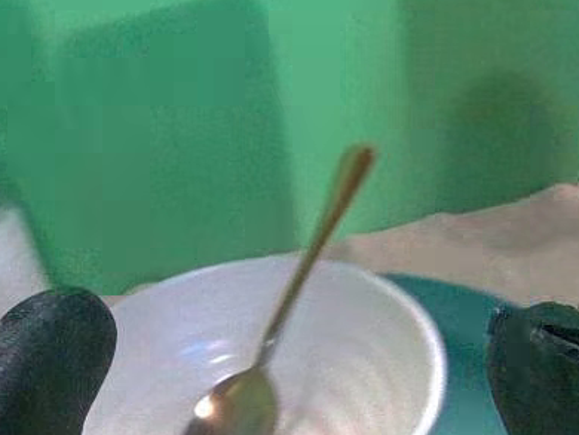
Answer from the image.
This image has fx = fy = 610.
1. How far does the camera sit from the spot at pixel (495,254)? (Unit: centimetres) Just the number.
38.4
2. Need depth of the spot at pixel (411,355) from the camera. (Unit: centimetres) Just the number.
21.6
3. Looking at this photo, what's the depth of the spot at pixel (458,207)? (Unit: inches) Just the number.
17.4
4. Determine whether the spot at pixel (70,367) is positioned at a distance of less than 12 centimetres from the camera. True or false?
true
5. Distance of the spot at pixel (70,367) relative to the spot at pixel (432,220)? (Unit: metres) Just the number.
0.378
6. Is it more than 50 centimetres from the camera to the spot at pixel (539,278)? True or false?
false
